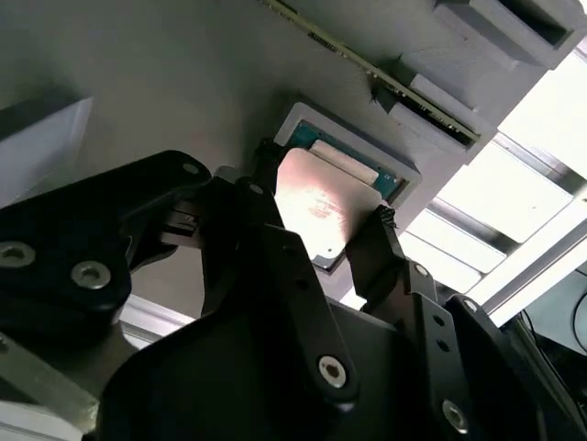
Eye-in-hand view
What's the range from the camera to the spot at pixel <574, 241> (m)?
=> The spot at pixel <574, 241> sits about 0.179 m away.
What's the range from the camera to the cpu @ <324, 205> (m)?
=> The cpu @ <324, 205> sits about 0.143 m away.
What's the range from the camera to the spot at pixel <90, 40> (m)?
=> The spot at pixel <90, 40> sits about 0.128 m away.
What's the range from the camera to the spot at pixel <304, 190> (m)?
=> The spot at pixel <304, 190> sits about 0.139 m away.
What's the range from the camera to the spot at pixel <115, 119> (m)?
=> The spot at pixel <115, 119> sits about 0.143 m away.
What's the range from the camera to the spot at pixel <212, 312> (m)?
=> The spot at pixel <212, 312> sits about 0.075 m away.
